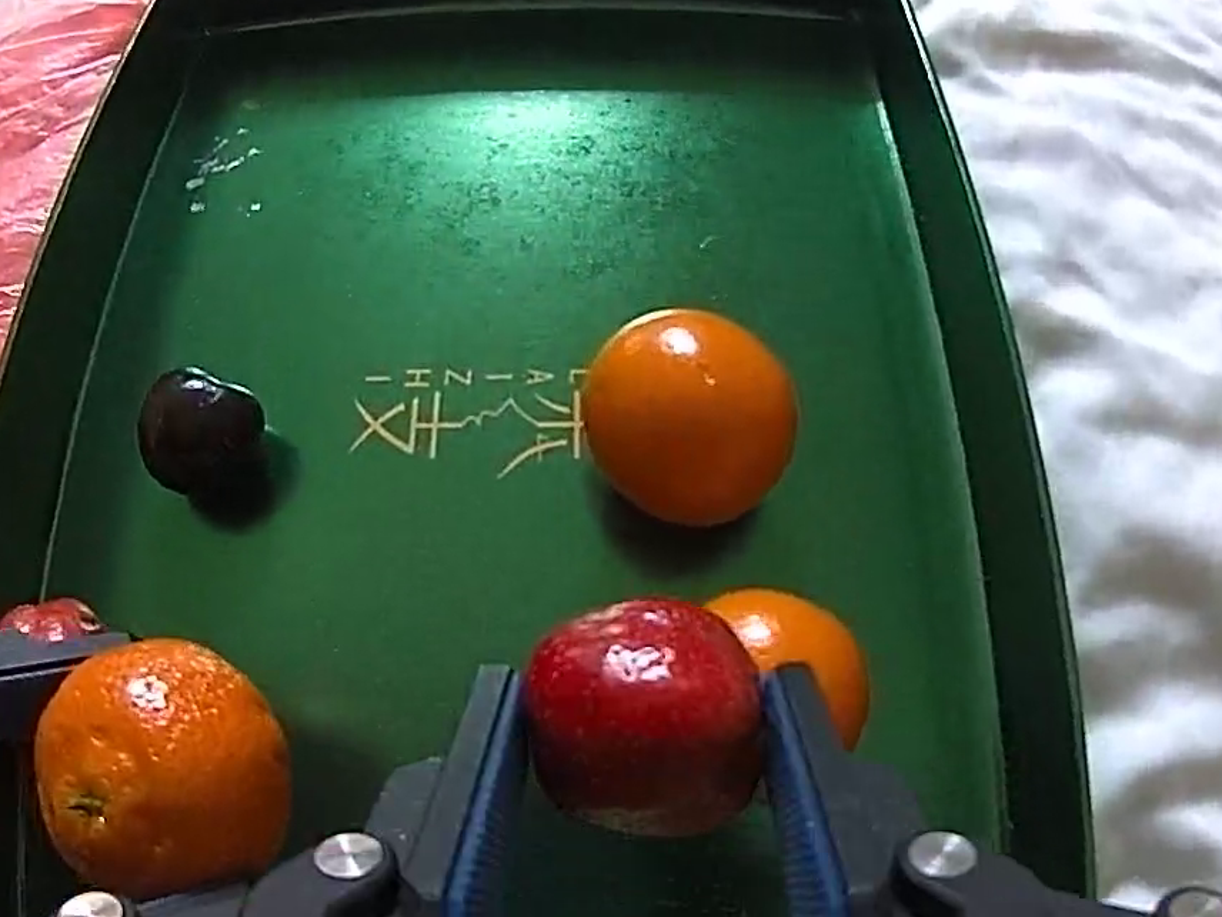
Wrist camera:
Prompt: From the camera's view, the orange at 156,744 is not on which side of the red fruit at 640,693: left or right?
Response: right

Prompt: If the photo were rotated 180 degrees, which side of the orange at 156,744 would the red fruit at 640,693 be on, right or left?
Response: left

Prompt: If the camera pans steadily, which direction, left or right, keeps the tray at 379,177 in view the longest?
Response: left

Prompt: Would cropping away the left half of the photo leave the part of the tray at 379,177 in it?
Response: no

